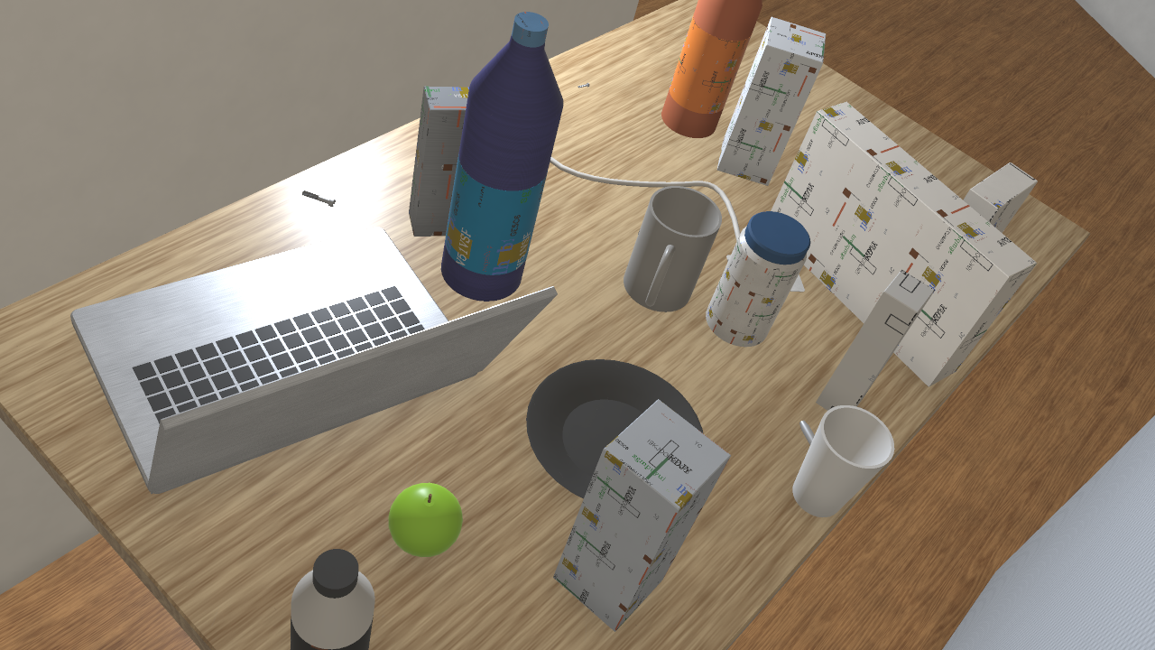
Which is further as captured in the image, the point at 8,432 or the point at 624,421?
the point at 8,432

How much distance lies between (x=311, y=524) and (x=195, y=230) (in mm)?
372

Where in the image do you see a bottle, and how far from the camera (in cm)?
(502, 165), 96.5 cm

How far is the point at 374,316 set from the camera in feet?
3.408

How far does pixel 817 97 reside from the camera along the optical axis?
1.500 meters

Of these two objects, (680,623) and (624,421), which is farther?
(624,421)

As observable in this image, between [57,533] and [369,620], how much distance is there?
926mm

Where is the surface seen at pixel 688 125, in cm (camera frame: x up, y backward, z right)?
(25.9, -135.8, 14.5)

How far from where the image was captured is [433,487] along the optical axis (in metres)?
0.874

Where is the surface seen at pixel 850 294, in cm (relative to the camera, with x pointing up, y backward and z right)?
(3.5, -120.1, 31.5)

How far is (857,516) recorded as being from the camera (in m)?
1.838

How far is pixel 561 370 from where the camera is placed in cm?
103.1

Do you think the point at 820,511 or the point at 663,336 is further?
the point at 663,336

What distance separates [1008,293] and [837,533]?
0.834 metres

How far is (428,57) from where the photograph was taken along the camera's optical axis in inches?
55.85

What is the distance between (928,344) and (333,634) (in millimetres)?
716

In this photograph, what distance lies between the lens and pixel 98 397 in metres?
0.925

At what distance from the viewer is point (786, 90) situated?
123.4cm
